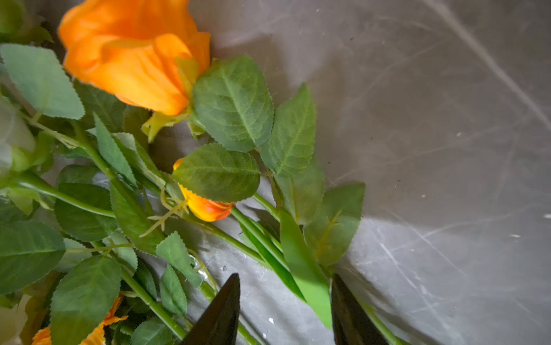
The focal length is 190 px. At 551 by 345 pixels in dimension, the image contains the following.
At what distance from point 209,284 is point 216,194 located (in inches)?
3.85

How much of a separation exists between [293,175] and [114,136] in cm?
12.6

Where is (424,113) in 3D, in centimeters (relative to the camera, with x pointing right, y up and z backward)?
(7.7, 3.0, -10.5)

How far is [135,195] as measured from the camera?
0.472 ft

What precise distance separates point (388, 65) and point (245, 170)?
3.80 inches

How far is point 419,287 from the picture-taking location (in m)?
0.123

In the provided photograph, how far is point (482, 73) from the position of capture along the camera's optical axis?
9.5 centimetres

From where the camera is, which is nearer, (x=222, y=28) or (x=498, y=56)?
(x=498, y=56)

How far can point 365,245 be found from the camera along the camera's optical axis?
127mm

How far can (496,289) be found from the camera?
11.1 centimetres

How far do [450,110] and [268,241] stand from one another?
0.127 m

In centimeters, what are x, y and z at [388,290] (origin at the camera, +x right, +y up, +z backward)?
(7.1, -7.2, -12.9)

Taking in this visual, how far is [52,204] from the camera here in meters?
0.147

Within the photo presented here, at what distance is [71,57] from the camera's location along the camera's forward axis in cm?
8.4

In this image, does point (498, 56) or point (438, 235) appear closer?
point (498, 56)

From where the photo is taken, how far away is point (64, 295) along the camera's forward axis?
0.133 m

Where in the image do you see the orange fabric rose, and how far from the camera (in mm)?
(133, 59), 85 mm

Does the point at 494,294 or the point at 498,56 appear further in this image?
the point at 494,294
